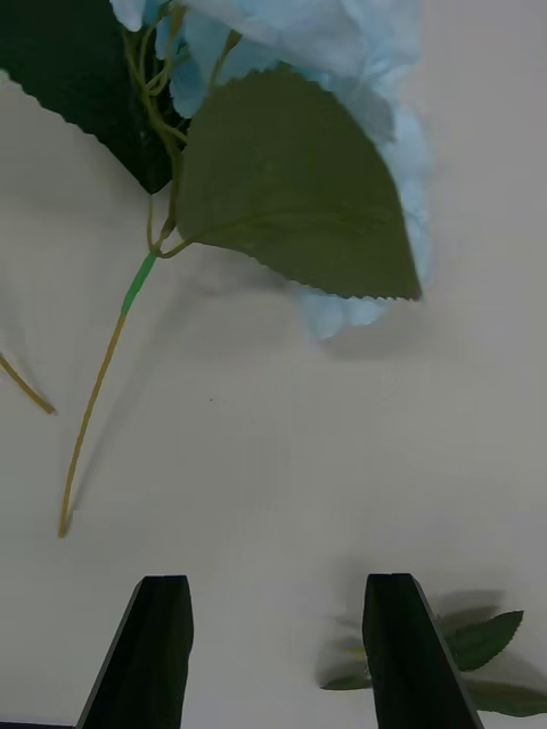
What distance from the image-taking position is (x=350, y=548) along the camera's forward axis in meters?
0.25

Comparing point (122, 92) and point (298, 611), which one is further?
point (298, 611)

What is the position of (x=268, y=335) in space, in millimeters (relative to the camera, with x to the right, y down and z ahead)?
(0, -15, 225)

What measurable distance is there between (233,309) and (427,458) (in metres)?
0.13

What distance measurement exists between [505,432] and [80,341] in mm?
226

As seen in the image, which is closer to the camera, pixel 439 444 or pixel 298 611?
pixel 439 444

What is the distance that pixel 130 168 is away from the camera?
0.640 ft

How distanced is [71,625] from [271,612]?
0.403ft

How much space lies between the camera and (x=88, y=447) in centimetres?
24.2

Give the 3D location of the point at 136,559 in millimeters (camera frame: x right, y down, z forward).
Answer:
(-76, 112, 258)

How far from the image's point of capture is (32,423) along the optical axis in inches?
9.43

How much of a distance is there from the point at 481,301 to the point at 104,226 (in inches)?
7.37

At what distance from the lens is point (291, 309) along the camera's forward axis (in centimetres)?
22.2

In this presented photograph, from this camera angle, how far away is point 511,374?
0.745 ft

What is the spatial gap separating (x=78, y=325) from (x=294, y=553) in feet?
0.56

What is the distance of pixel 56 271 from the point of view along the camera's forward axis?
0.22 meters

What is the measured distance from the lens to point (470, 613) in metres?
0.26

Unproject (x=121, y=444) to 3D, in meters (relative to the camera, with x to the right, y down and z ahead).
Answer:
(-0.079, 0.043, 0.241)

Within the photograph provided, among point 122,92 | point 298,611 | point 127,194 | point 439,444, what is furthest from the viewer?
point 298,611

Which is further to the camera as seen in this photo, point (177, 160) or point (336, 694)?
point (336, 694)

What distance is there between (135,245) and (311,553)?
0.19 meters

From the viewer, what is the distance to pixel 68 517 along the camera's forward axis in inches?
9.93

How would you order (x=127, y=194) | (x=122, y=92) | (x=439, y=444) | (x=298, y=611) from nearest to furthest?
(x=122, y=92)
(x=127, y=194)
(x=439, y=444)
(x=298, y=611)
